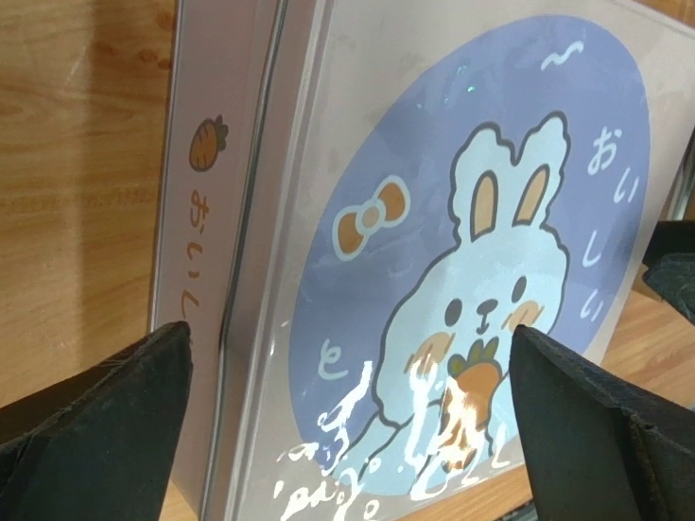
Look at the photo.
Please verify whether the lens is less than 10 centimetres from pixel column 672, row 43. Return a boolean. false
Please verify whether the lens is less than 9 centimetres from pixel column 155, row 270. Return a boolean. false
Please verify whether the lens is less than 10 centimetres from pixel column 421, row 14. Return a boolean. false
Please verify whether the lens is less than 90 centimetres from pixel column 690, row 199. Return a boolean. true
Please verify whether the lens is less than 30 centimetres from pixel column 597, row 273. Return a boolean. true
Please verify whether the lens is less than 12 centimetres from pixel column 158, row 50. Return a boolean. false
